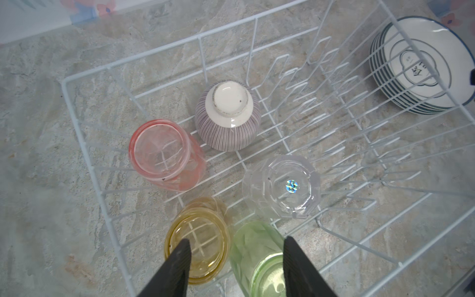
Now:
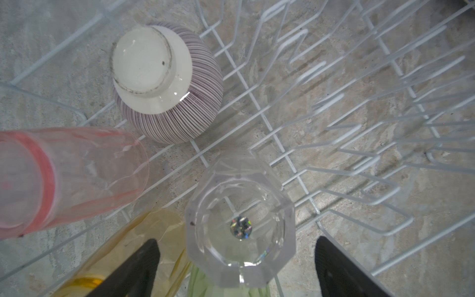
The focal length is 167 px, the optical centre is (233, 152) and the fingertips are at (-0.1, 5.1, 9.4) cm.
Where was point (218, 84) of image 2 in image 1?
[261, 118]
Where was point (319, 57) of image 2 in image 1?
[314, 114]
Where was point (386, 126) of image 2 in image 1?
[356, 160]
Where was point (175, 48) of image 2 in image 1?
[248, 94]
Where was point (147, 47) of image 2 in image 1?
[234, 92]
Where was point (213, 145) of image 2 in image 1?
[248, 158]
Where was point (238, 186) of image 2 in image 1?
[289, 164]
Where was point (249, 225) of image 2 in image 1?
[296, 185]
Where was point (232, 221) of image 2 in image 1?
[286, 182]
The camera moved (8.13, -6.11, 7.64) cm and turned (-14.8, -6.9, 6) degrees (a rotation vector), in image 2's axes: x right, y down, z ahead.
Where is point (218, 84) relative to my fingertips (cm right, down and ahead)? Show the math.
In image 1: (261, 118)
Lens distortion: small
Without the rotation = (261, 118) rotated by (14.8, 6.9, -6) degrees = (279, 63)
Disparity in x = 279 - 218 = 61 px
Pixels from centre = 279 - 233 = 46 px
Depth = (focal length · move right - pixels from centre · move ahead) / disparity = (167 · 8.13 - 46 · 7.64) / 61 = (1357.71 - 351.44) / 61 = 1006.27 / 61 = 16.5 cm
Right of the camera ≈ -1.5 cm
Down from the camera ≈ -6.3 cm
From the fingertips = (right, down, depth) - fingertips = (-1.5, -6.3, 16.5) - (-0.1, 5.1, 9.4) = (-1.4, -11.4, 7.1) cm
Would closing now pinch that exact spot? no
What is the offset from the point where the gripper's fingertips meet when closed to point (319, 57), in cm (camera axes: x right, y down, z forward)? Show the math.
In image 1: (314, 114)
Lens distortion: small
Without the rotation = (314, 114) rotated by (14.8, 6.9, -6) degrees = (344, 48)
Disparity in x = 344 - 319 = 25 px
Pixels from centre = 344 - 233 = 111 px
Depth = (focal length · move right - pixels from centre · move ahead) / disparity = (167 · 8.13 - 111 · 7.64) / 25 = (1357.71 - 848.04) / 25 = 509.67 / 25 = 20.4 cm
Right of the camera ≈ 10.4 cm
Down from the camera ≈ -10.8 cm
From the fingertips = (right, down, depth) - fingertips = (10.4, -10.8, 20.4) - (-0.1, 5.1, 9.4) = (10.5, -15.9, 11.0) cm
Would closing now pinch that exact spot? no
